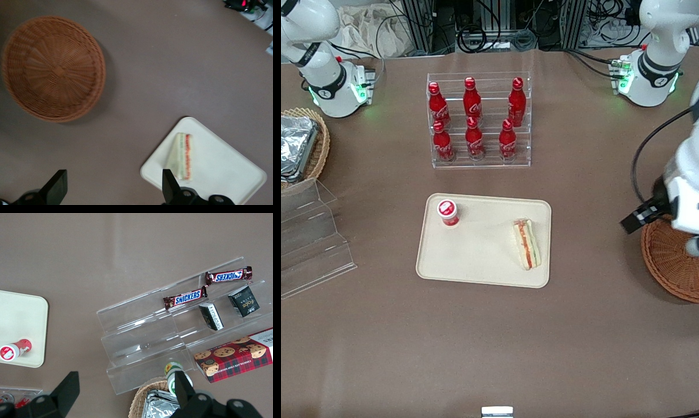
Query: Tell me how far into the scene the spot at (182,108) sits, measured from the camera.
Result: 53.1 cm.
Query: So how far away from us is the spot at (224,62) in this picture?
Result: 50.9 cm.
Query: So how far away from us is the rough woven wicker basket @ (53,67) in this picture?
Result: 49.1 cm.
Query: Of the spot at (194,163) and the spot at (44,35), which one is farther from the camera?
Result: The spot at (194,163).
